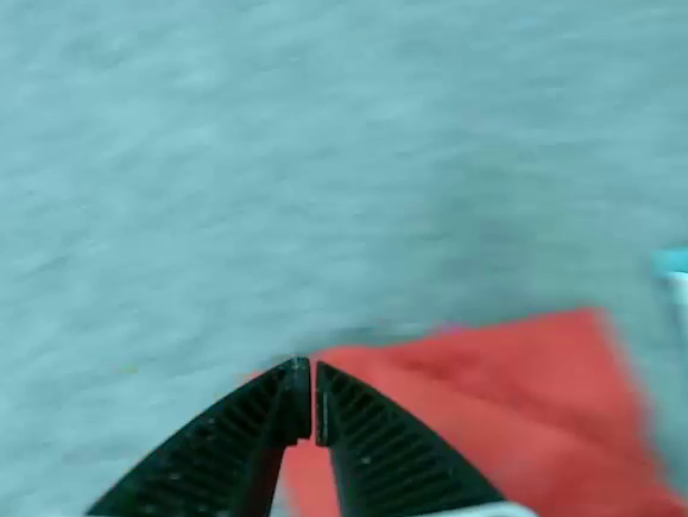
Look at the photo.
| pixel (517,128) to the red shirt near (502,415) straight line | 15 centimeters. |
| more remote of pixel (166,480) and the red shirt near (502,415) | The red shirt near (502,415). |
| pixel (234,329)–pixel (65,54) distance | 16 centimeters. |
